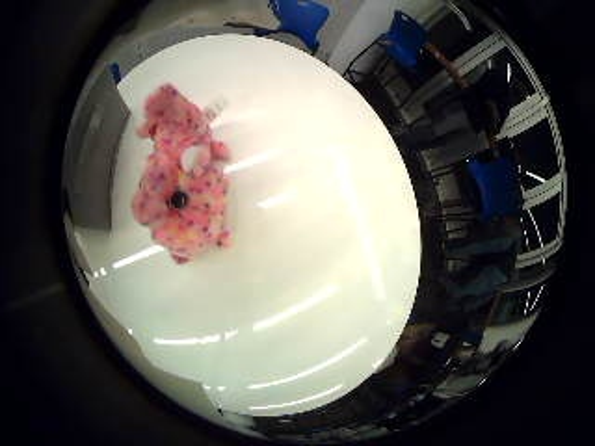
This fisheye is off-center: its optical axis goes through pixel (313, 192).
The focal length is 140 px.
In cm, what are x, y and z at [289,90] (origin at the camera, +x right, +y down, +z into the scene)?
(-4.9, -18.5, 22.0)

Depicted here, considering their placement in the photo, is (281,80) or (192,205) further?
(281,80)

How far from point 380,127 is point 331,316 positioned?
1.232 ft

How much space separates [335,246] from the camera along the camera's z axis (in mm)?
183

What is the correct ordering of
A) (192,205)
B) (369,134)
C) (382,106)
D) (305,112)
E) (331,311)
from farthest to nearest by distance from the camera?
(382,106), (369,134), (305,112), (331,311), (192,205)

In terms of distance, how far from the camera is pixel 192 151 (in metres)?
0.086

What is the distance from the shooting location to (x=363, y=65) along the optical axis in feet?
4.149

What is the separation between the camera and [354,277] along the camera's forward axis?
18.1 cm

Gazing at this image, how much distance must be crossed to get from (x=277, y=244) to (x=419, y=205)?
1.874m

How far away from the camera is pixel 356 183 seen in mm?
221

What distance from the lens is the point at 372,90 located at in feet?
6.019

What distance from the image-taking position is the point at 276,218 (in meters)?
0.165

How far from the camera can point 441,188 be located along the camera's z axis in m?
1.681

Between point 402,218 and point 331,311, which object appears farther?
point 402,218

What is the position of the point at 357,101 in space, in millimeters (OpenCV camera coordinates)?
(98, -207, 284)

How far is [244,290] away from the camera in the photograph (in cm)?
12.9

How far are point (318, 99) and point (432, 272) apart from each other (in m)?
2.175

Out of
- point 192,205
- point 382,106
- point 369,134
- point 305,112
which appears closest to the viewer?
point 192,205

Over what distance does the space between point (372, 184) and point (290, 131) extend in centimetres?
16.3

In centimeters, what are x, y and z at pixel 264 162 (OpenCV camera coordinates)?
(-6.7, -3.6, 17.6)

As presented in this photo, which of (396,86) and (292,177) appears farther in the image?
(396,86)

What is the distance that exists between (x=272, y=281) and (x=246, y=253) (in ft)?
0.151

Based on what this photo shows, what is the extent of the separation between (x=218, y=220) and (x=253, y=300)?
107 mm
